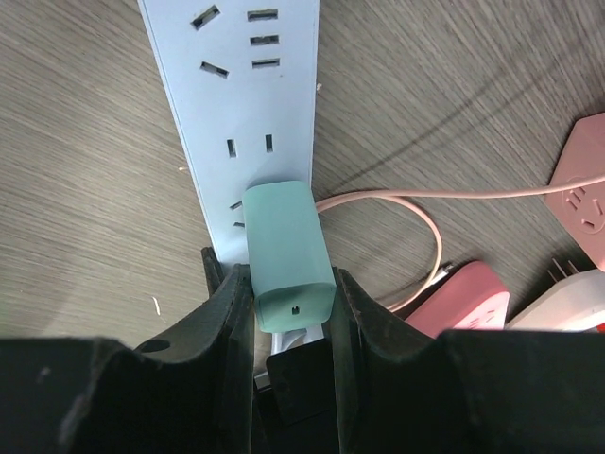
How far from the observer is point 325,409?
181mm

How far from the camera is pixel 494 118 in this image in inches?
7.05

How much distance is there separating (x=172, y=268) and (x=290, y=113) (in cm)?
13.7

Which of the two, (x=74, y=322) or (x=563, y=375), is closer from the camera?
(x=563, y=375)

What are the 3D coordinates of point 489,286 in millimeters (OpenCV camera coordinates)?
(129, 39, 255)

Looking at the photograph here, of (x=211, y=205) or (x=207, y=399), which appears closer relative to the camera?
(x=207, y=399)

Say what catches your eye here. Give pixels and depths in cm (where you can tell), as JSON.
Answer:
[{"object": "counter", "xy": [85, 188], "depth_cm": 17.3}, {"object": "socket", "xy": [236, 85]}, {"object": "plug", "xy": [283, 240], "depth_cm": 12.9}]

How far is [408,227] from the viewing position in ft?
0.764

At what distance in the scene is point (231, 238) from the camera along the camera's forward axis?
6.60 inches

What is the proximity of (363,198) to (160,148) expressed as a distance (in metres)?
0.107

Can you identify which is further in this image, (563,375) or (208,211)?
(208,211)

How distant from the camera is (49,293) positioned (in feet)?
0.746

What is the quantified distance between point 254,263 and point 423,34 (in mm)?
109

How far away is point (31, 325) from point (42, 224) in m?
0.110

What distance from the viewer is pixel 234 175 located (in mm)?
145

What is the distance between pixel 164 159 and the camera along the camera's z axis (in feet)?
0.550

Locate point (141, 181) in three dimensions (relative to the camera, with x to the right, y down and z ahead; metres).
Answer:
(-0.077, -0.023, 0.174)

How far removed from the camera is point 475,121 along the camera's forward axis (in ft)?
0.586
